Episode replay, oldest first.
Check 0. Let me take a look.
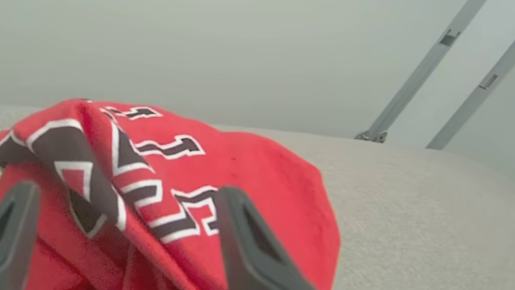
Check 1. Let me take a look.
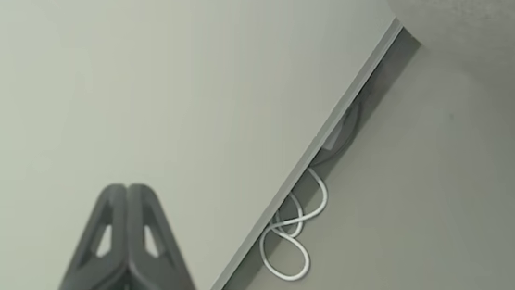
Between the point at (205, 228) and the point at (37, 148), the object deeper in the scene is the point at (205, 228).
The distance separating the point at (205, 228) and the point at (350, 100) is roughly 0.32 m.
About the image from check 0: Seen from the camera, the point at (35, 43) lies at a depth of 0.58 m.
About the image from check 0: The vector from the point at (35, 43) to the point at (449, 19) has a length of 0.95 m.
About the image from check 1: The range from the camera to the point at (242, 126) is 0.75 m.
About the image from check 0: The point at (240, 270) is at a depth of 0.08 m.
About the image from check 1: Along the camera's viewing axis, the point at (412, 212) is 0.70 m out.
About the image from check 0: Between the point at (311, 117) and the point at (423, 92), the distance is 0.36 m.
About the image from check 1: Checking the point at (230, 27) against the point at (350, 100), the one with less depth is the point at (230, 27).
